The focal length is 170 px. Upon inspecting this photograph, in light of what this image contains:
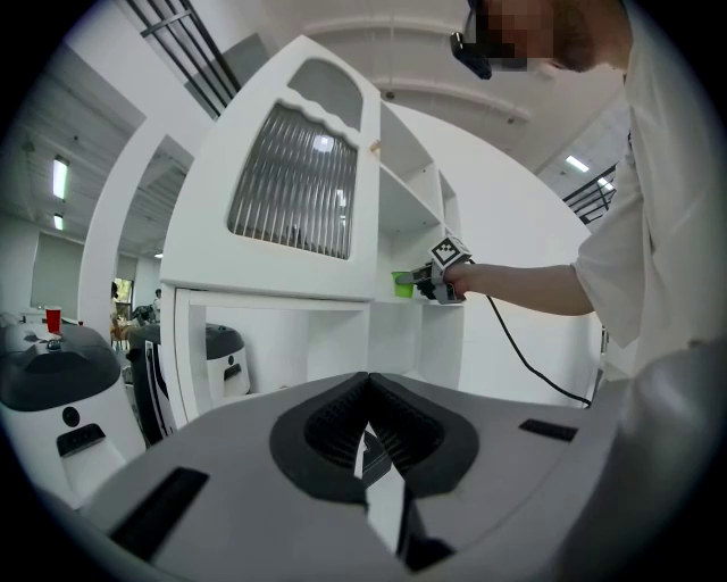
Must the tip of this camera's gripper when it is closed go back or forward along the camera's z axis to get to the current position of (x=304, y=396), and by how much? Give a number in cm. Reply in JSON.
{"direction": "back", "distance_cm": 3.3}

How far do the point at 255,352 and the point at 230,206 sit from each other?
1.237 meters

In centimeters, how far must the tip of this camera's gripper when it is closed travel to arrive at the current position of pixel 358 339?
21.7

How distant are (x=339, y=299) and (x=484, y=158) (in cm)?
169.6

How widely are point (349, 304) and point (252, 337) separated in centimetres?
113.1

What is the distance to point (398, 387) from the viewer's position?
8.8 cm

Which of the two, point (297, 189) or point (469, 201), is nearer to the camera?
point (297, 189)

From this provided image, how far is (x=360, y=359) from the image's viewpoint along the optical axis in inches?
12.33

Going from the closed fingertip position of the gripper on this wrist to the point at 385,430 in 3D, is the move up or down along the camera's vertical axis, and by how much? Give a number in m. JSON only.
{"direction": "down", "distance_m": 0.032}

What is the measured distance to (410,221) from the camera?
631mm

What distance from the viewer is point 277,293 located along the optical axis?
0.198 meters

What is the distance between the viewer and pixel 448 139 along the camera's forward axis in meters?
1.063

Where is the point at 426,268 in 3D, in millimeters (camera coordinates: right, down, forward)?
(159, -50, 429)

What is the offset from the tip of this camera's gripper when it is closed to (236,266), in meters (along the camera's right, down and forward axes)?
(-0.150, -0.077, 0.053)

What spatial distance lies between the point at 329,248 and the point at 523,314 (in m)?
1.234

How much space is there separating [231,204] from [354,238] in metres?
0.188

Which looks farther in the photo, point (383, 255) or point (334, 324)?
point (383, 255)

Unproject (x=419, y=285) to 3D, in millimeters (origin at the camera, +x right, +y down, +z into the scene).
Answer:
(161, -6, 493)

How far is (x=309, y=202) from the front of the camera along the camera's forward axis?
23.7 cm

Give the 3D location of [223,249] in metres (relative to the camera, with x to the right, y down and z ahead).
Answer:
(-0.153, -0.042, 0.152)

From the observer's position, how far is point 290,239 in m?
0.218

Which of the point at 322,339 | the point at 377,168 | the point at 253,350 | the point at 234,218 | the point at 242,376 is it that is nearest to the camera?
the point at 234,218

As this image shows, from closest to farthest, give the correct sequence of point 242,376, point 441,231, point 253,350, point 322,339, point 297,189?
point 297,189 < point 322,339 < point 441,231 < point 242,376 < point 253,350

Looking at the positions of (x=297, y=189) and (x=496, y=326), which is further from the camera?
(x=496, y=326)

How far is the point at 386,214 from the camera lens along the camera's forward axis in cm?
59.2

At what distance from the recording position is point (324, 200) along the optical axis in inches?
9.99

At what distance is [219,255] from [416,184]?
82.4cm
